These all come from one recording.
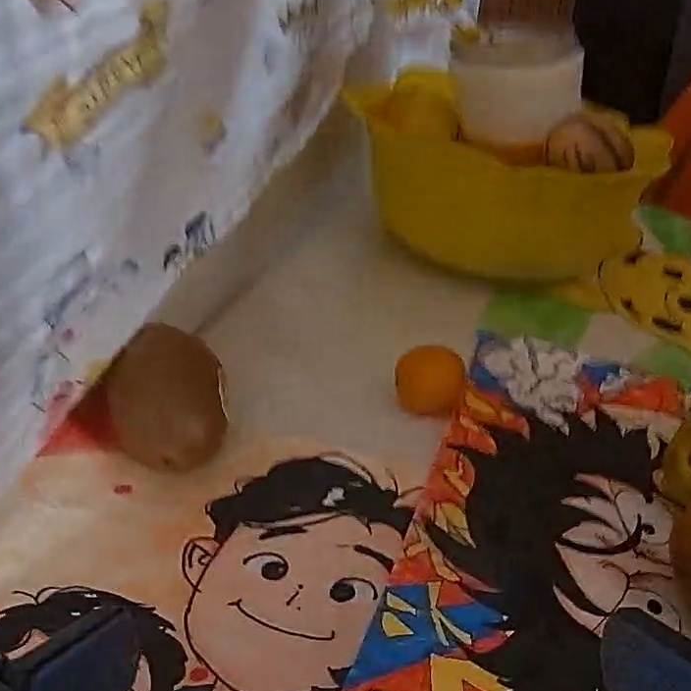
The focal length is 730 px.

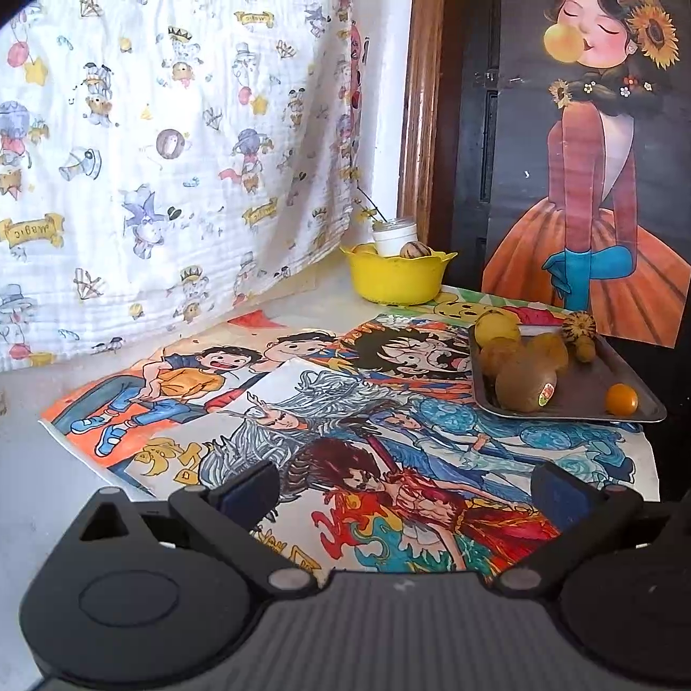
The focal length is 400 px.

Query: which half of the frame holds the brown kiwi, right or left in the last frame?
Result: right
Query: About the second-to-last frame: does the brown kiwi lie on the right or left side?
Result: left
